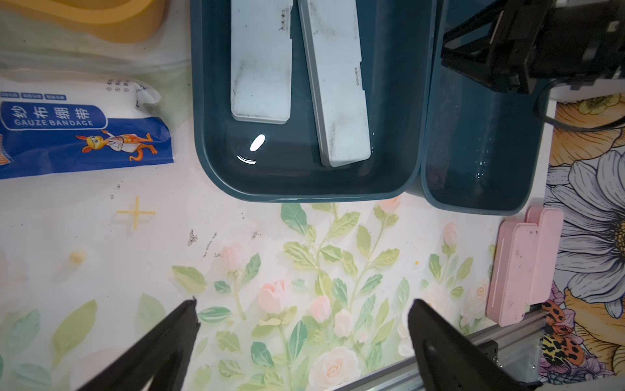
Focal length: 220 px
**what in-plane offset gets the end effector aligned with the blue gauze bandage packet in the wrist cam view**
Jog 18.5 cm to the left and 5.3 cm up.

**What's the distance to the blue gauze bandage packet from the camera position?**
Somewhere near 17.7 cm.

